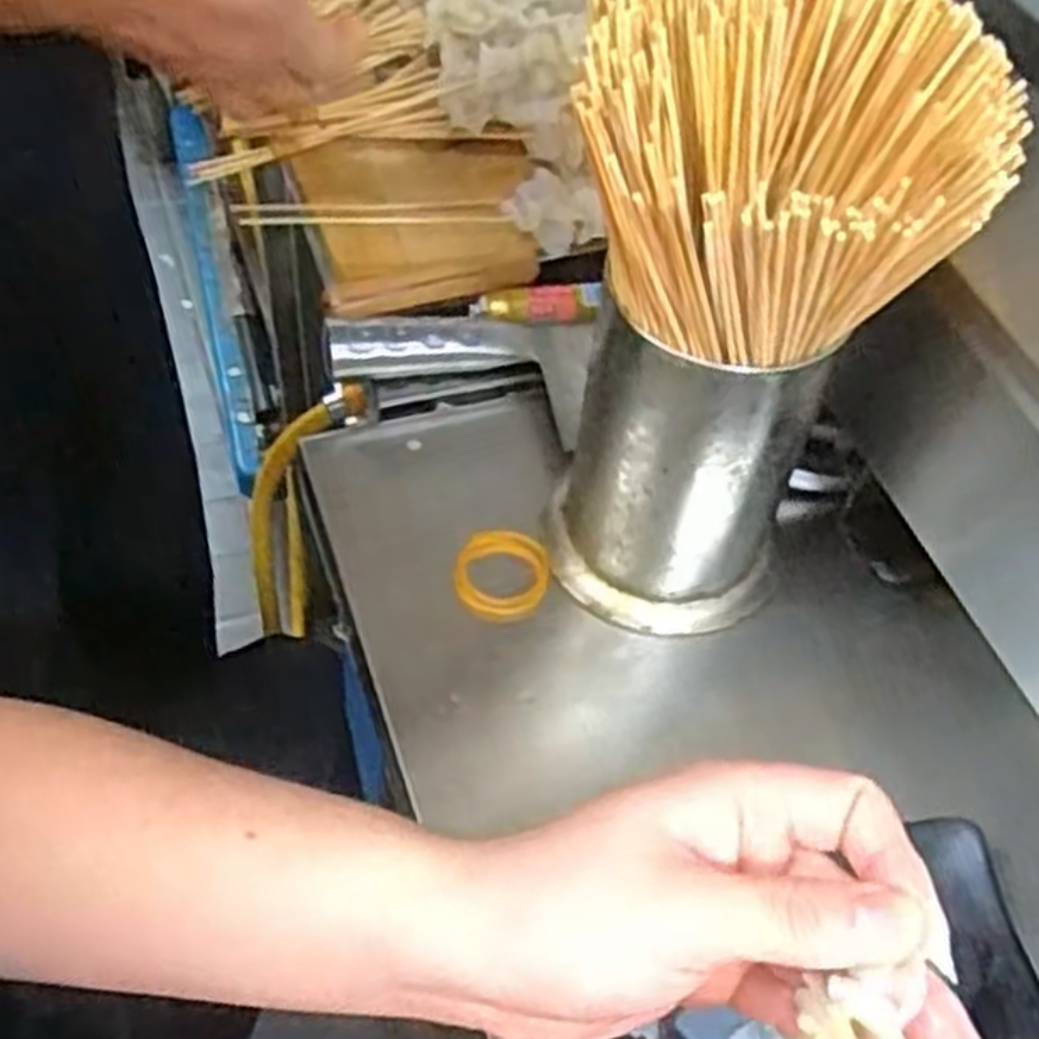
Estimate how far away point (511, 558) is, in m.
0.53
